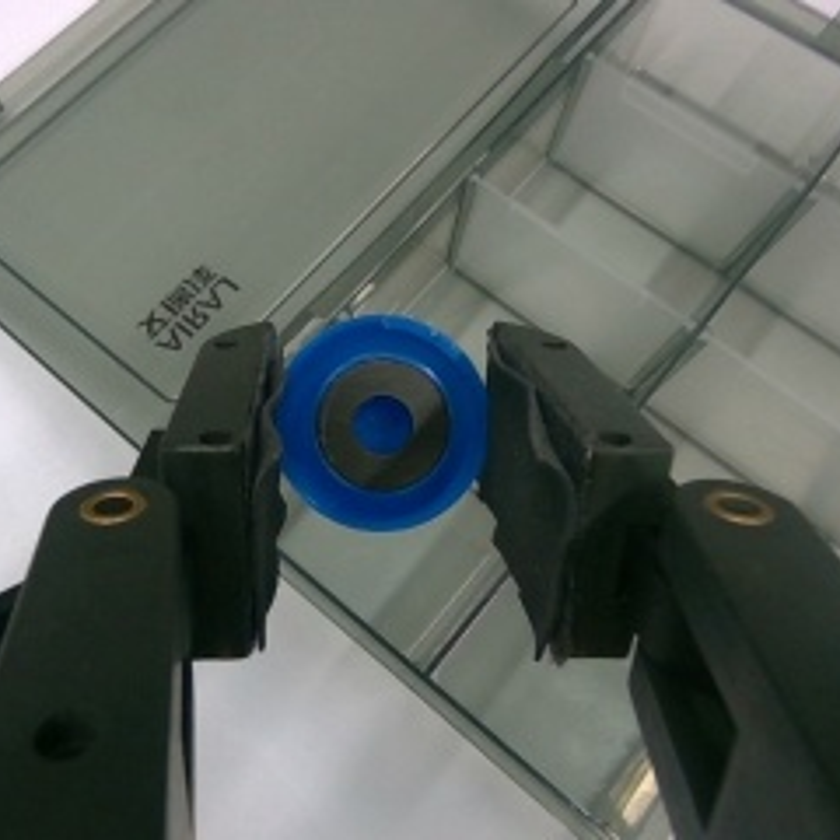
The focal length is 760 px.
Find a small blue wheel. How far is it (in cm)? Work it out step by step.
Position in the image: (379, 418)
Opposite edges: (381, 316), (381, 530)
Apparent span = 530 - 316 = 214 px
True span ~ 2.6 cm
Distance = focal length * true span / apparent span = 760 * 2.6 / 214 = 9.2 cm
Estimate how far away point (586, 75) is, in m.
0.194
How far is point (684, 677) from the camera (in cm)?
7.1
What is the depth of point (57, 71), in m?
0.238
